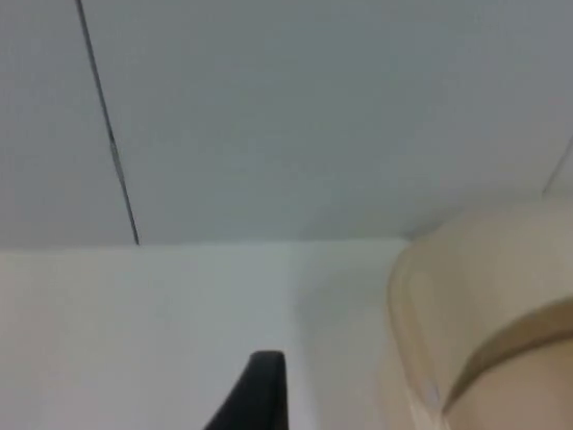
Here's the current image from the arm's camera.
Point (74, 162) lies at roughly 21 in from the camera.
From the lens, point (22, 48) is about 17 in away.
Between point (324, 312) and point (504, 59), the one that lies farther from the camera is point (324, 312).
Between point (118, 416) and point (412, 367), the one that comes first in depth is point (412, 367).
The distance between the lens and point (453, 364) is 14 in.
